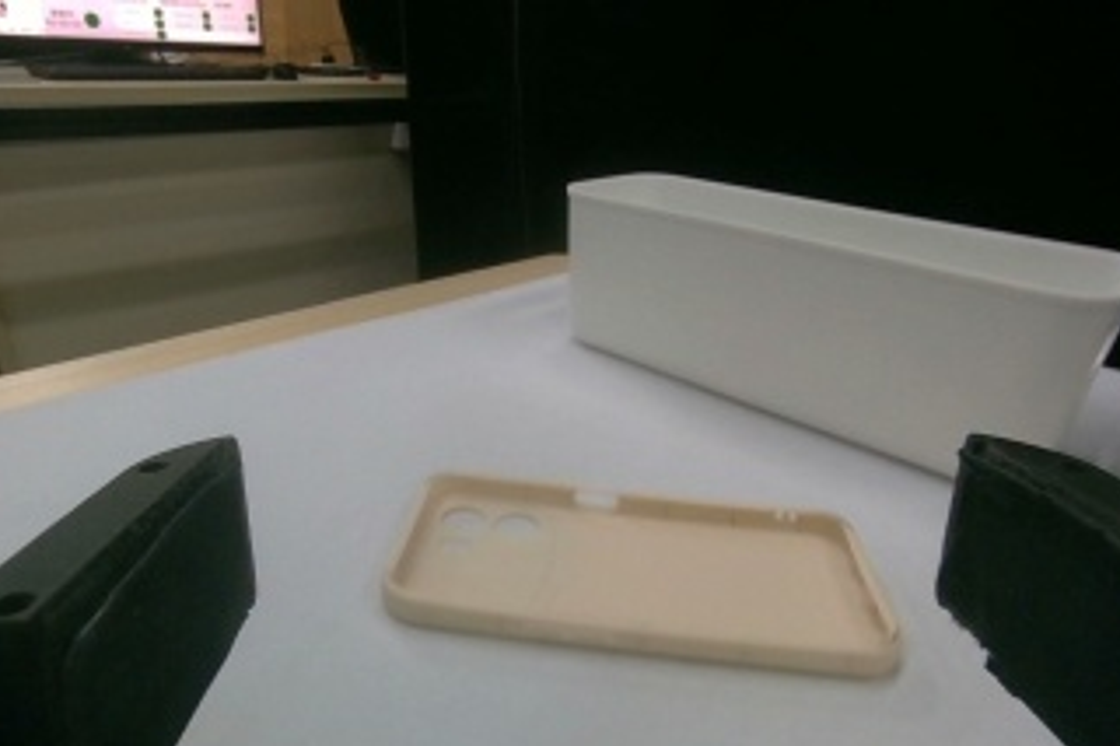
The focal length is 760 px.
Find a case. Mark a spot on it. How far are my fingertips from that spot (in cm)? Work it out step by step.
Where the fingertips would meet: at (580, 471), depth ~ 11.4 cm
Case: at (533, 562), depth ~ 28.1 cm
Ahead = object depth - fingertip depth = 28.1 - 11.4 = 16.7 cm
Right of the fingertips ~ -0.3 cm
Down from the fingertips ~ 4.4 cm
Total distance = sqrt(ahead**2 + right**2 + down**2) = sqrt(16.7**2 + (-0.3)**2 + 4.4**2) = 17.3 cm
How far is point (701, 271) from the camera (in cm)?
39.2
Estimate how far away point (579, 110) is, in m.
1.382
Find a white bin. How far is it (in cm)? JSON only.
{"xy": [908, 330], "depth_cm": 32.8}
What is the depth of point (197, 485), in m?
0.084
